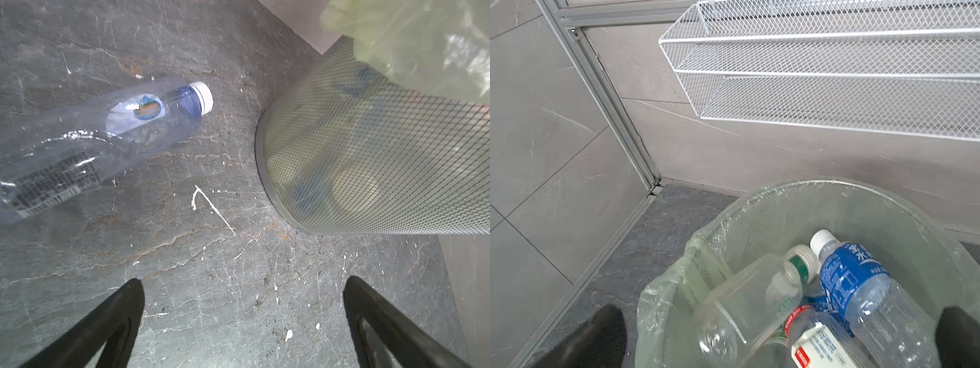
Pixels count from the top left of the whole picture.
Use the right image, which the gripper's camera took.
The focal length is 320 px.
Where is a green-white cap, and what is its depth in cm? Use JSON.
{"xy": [804, 263], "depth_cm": 37.1}
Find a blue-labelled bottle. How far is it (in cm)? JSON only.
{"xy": [864, 286], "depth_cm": 31.0}
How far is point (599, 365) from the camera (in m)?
0.080
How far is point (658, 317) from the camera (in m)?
0.274
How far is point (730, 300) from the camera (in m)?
0.330
